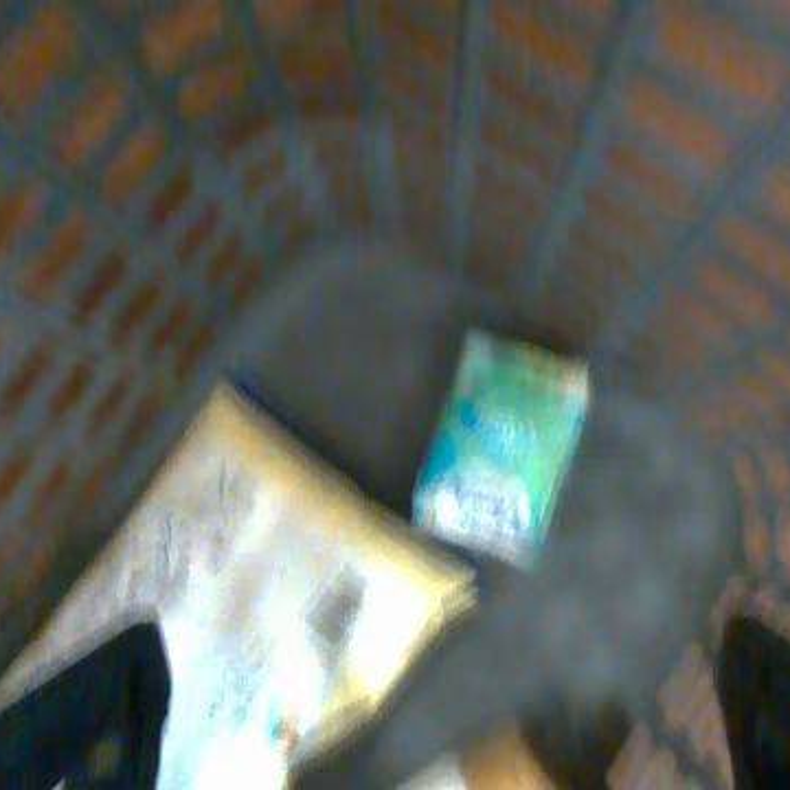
What's the approach distance from the fingertips to the teal packet?
(1) 39.0 cm (2) 19.7 cm (3) 9.9 cm (4) 5.0 cm
-> (2)
Which way, and how far, should the hand shift sideways to be centered on the teal packet?
(1) right by 2.8 cm (2) left by 2.8 cm
-> (1)
